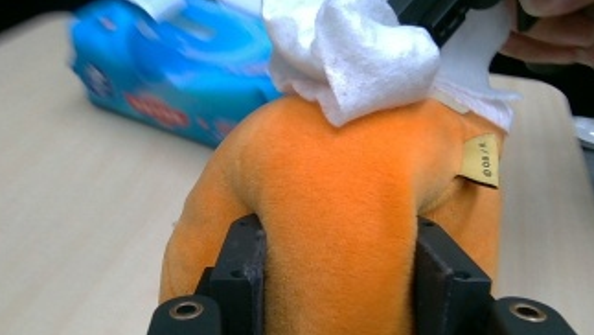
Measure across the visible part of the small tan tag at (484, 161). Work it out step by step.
True size ≈ 1.0 cm
Edges: (462, 161), (499, 161)
Size in the image = 499 − 462 = 37 px
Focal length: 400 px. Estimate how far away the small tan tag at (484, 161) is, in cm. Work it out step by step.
Depth = focal length × true size / size in the image = 400 × 1.0 / 37 = 10.8 cm
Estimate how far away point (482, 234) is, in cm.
12.4
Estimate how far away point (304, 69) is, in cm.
10.7
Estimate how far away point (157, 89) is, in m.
0.288
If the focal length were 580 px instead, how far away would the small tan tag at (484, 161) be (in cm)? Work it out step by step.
Depth = focal length × true size / size in the image = 580 × 1.0 / 37 = 15.7 cm
